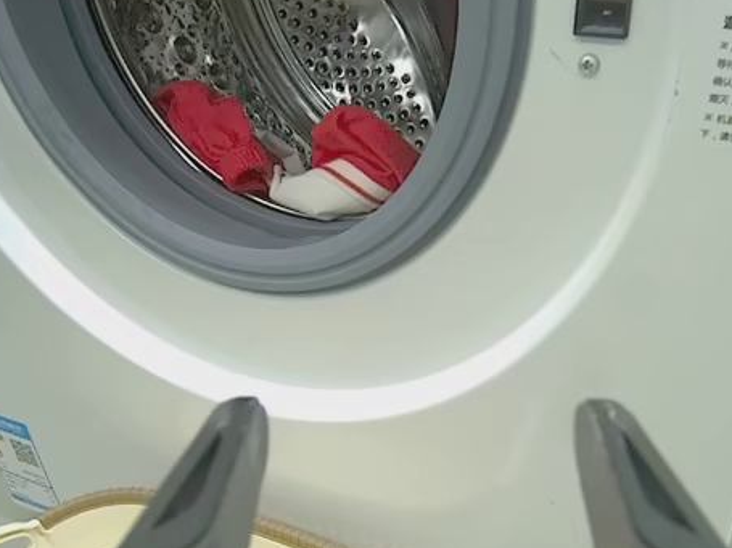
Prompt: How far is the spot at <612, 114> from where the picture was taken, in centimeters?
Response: Roughly 32 cm.

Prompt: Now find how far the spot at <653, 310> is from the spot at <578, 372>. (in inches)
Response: Roughly 2 in.

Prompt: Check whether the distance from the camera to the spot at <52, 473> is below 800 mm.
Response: Yes.

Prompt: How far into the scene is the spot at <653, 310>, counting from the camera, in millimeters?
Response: Roughly 329 mm.

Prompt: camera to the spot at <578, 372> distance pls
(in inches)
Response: Roughly 14 in.

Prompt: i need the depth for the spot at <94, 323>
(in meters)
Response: Roughly 0.51 m.

